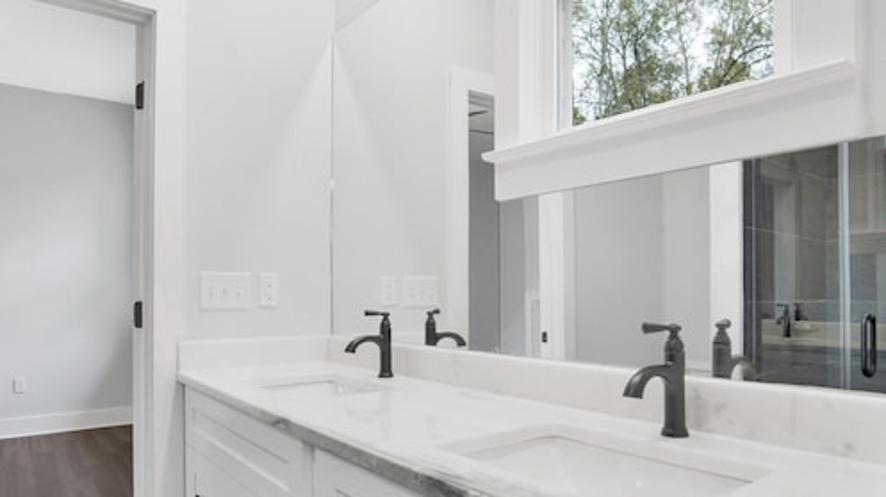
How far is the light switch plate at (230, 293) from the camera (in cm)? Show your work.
Endpoints: (199, 291), (253, 291)
True size ≈ 18.3 cm
Size in pixels = 253 - 199 = 54 px
Focal length ≈ 610 px
Depth = focal length × true size / size in pixels = 610 × 18.3 / 54 = 206.7 cm
